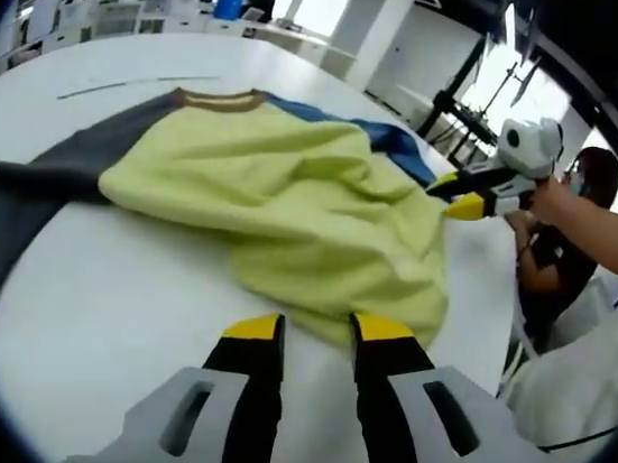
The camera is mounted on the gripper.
I want to know how far the surface at (160, 216) is from the camera. I need it in centimeters. Reply in plain English.

About 12.5 centimeters.

For my depth test, please say which of the brown collar at (217, 98) and the blue sleeve at (391, 142) is the farther object. Reply in plain English.

The blue sleeve, by depth.

Estimate the camera's range to the surface at (446, 258). I need it in centimeters. Reply in plain English.

Roughly 22.9 centimeters.

Tell me how far into the scene the surface at (361, 197) sits, measured from the camera. I need it in centimeters. Reply in plain English.

It's 22.4 centimeters away.

Which one is closer up, the surface at (239, 210) or the surface at (199, 131)? Reply in plain English.

I'd say the surface at (239, 210).

The surface at (480, 281) or the surface at (427, 108): which one is nearer the camera? Reply in plain English.

The surface at (480, 281), it seems.

How far apart are the surface at (361, 197) and the blue sleeve at (391, 142) in real space, point to point in centimeters? Reply in plain English.

About 20.0 centimeters, straight-line.

